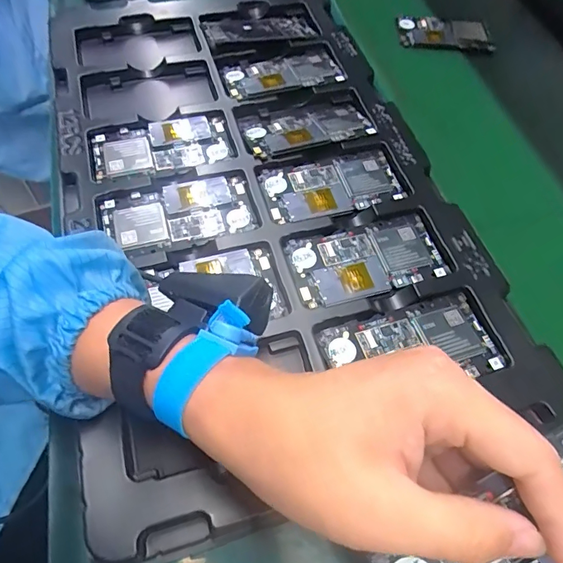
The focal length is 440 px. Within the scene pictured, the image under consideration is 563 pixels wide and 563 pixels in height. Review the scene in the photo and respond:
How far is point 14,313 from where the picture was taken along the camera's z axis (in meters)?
0.226

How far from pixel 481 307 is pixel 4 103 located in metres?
0.991

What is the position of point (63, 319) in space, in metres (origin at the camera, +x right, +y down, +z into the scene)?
(-0.119, 0.021, 0.237)

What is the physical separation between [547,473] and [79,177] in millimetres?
405

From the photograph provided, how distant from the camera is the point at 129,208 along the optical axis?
1.258 feet

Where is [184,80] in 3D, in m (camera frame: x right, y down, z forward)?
(-0.109, -0.225, 0.489)

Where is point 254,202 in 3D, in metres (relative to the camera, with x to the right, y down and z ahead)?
(-0.024, -0.071, 0.393)

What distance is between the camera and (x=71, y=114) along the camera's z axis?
42.8 centimetres

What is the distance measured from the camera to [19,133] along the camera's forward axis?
3.253 feet

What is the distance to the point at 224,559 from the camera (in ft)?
0.865

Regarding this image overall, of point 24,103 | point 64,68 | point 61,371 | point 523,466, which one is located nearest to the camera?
point 523,466

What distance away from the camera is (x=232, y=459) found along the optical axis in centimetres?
18.1

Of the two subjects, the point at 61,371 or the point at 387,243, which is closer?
the point at 61,371

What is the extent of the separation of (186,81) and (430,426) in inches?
18.11

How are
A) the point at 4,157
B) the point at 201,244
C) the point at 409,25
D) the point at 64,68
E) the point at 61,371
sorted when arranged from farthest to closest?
1. the point at 4,157
2. the point at 409,25
3. the point at 64,68
4. the point at 201,244
5. the point at 61,371

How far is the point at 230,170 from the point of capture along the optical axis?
40.5 cm

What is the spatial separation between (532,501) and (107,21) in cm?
62.4

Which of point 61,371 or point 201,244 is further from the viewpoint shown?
point 201,244

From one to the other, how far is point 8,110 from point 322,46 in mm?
752

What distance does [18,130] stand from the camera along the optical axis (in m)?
0.984

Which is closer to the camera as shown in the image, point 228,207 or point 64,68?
point 228,207

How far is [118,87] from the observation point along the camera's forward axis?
0.479 metres

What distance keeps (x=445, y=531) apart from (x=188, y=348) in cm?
13.5
